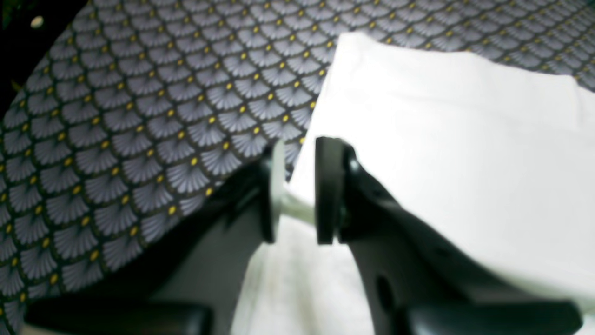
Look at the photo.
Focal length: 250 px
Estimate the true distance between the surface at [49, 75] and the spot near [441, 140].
From the surface at [49, 75] to the spot near [441, 140] it is 37.0 centimetres.
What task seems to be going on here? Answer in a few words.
Handling or folding white cloth
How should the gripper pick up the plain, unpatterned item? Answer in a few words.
Pinch an edge and lift gently
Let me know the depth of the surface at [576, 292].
Along the camera's viewing axis, the surface at [576, 292] is 16.4 centimetres out.
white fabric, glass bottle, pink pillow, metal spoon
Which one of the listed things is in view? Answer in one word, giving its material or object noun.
fabric
